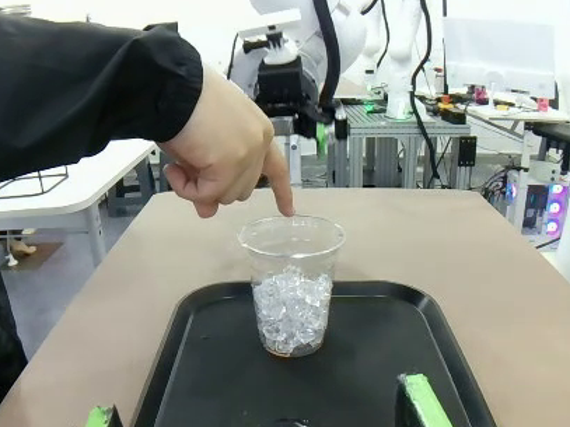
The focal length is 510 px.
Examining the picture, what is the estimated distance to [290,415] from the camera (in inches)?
14.47

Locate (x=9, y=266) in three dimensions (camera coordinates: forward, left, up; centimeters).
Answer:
(265.9, 161.2, -29.6)

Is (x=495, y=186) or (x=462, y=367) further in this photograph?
(x=495, y=186)

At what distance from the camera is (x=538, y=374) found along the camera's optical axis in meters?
0.400

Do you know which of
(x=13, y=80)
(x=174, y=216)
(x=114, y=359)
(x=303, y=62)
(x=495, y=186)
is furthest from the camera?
(x=495, y=186)

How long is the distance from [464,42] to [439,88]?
1.693ft

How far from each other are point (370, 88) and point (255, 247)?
2527mm

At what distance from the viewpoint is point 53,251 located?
2.860m

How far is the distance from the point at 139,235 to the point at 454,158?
77.65 inches

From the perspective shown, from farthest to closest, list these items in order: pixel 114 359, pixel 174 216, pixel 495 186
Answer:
pixel 495 186 → pixel 174 216 → pixel 114 359

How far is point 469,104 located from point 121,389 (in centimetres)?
248.9

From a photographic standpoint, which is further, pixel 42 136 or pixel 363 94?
pixel 363 94

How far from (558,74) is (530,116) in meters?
1.614

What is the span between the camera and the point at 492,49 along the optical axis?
7.366 feet

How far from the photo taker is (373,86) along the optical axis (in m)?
2.770

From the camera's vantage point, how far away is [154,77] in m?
0.271

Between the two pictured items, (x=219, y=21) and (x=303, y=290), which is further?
(x=219, y=21)

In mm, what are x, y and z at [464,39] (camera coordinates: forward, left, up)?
(2328, -897, 867)

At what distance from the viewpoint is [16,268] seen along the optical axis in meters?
2.632

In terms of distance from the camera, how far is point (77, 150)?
25.9 cm

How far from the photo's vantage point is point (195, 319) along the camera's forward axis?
501mm

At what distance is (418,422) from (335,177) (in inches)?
102.41

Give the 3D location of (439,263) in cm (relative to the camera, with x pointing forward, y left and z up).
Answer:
(61.9, -19.5, -6.1)
